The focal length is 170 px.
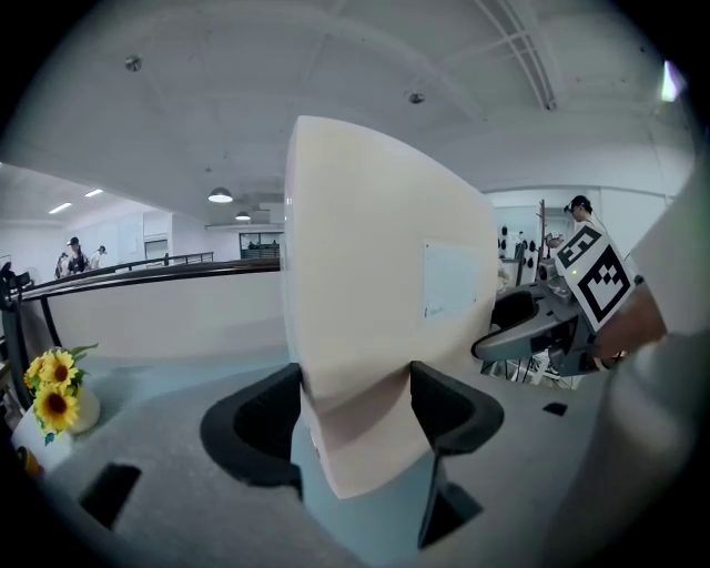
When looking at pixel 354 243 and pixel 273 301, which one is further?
pixel 273 301

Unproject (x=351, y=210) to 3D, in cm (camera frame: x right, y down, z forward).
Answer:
(-0.1, -2.8, 6.3)

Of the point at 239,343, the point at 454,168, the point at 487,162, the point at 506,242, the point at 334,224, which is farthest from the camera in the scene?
the point at 506,242

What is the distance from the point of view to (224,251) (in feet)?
18.029

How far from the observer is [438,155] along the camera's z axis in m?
2.653

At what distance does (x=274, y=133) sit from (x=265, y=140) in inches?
11.68

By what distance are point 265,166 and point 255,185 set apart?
3.807ft

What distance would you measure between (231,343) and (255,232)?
6589mm

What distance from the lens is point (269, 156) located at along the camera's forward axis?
3291mm

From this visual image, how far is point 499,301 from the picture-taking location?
17.9cm

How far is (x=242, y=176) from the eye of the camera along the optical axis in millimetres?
3815

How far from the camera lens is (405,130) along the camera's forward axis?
2583 millimetres

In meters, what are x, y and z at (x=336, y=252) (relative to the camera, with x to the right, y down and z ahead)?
(-0.006, -0.010, 0.062)

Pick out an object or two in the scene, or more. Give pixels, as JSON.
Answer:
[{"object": "box", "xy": [377, 301]}]

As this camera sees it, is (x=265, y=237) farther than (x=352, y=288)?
Yes

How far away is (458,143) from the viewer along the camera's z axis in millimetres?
2243

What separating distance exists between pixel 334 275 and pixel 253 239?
700.7 cm

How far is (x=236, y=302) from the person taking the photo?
40.5cm
